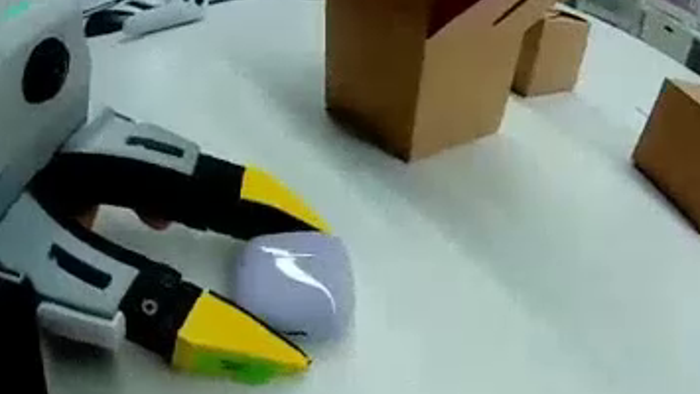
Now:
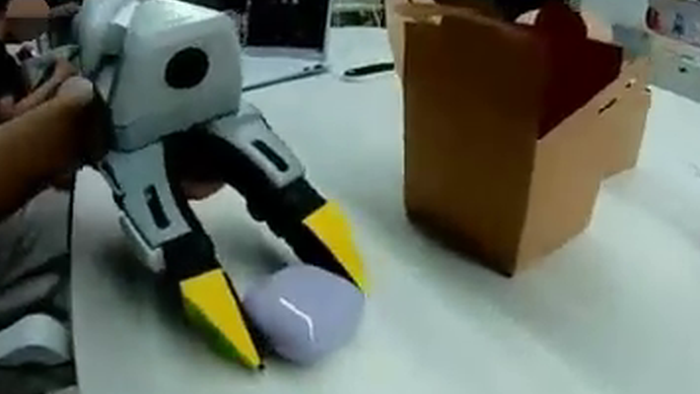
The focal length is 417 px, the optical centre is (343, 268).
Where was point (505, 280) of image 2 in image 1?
[402, 164]
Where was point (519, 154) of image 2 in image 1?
[413, 54]
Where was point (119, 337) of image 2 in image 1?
hidden
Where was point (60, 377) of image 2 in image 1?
hidden
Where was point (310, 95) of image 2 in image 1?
[269, 9]
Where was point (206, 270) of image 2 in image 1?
moved
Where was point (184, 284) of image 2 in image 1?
moved
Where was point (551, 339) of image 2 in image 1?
[433, 216]
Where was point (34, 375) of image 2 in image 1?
out of view
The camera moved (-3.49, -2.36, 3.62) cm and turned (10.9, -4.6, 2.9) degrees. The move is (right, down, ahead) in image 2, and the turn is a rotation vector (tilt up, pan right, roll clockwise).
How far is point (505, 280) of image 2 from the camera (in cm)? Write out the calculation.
Same point in image 1: (402, 164)
Lens distortion: too large to triangulate
Depth ≈ 22.1 cm
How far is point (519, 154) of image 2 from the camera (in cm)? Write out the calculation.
Same point in image 1: (413, 54)
Lens distortion: too large to triangulate
Depth ≈ 18.2 cm
